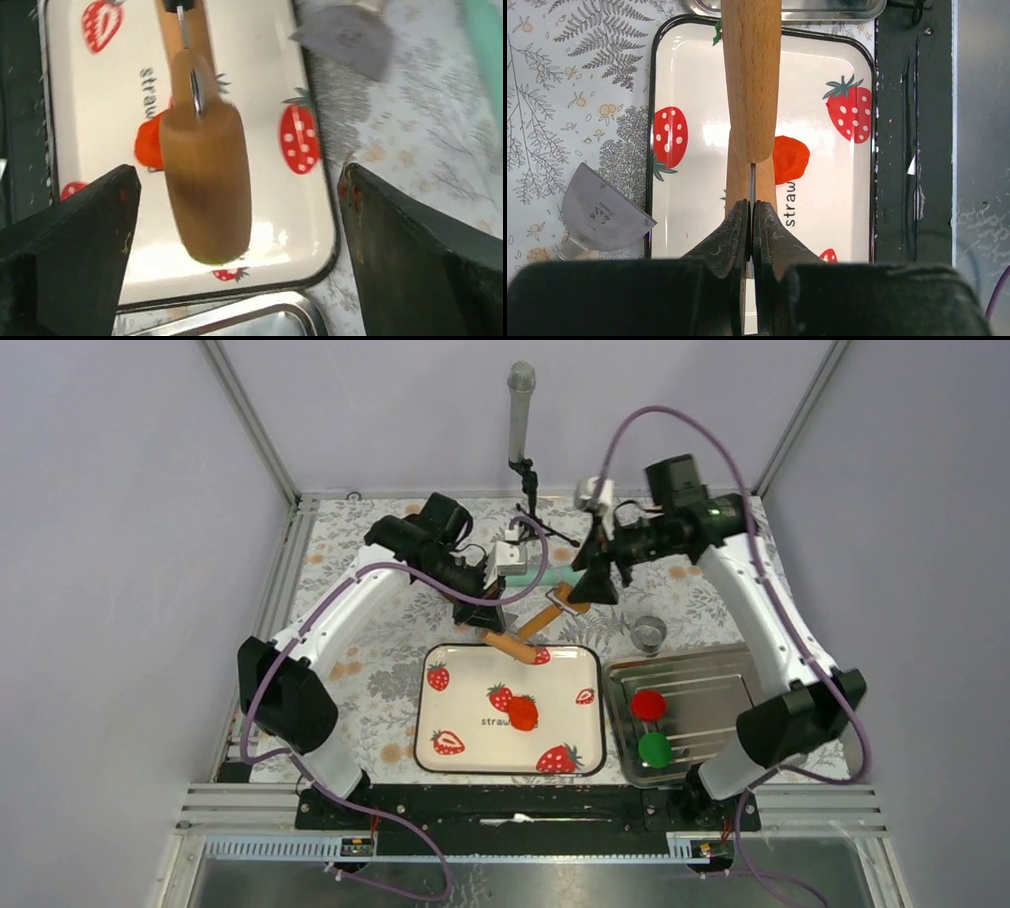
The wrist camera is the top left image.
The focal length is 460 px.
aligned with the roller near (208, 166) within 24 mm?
Yep
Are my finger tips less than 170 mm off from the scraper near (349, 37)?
Nope
